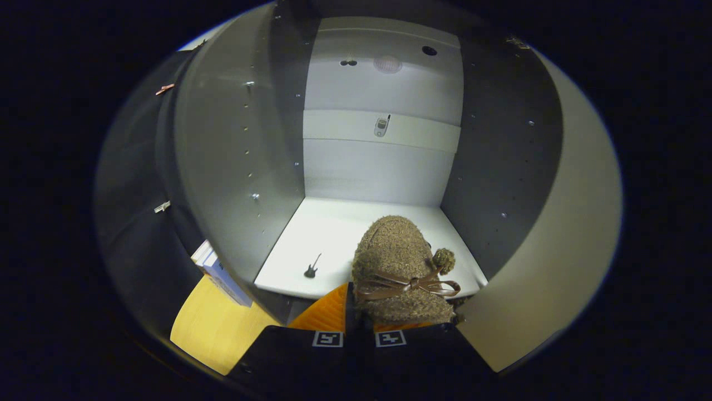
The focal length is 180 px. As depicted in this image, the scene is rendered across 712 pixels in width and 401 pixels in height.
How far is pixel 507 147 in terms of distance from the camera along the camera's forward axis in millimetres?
189

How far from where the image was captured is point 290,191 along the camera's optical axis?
32.9 cm

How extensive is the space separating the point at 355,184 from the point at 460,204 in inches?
9.35

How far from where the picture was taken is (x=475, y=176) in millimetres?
284

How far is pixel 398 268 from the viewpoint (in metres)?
0.127

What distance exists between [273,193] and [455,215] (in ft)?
1.170

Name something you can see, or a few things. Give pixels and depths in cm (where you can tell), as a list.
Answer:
- bottom shelf (334,234): 30.0 cm
- open door (556,250)
- shoe cabinet (239,167): 17.0 cm
- glossy brown ribbon bow (409,285): 11.0 cm
- small pompom (443,259)

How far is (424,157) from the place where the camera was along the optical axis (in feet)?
1.224

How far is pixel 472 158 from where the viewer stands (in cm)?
29.3

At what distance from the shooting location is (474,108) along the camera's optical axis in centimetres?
25.5

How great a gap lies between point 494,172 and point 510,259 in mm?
154

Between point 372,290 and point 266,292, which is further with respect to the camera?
point 266,292

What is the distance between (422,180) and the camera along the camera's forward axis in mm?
404

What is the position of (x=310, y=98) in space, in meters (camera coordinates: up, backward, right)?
(0.263, -0.307, -0.104)

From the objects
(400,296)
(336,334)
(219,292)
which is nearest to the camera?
(336,334)

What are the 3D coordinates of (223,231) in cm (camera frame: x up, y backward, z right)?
(-2.8, -15.0, -14.2)

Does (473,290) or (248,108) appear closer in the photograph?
(248,108)

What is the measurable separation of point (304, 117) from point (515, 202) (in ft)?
1.365
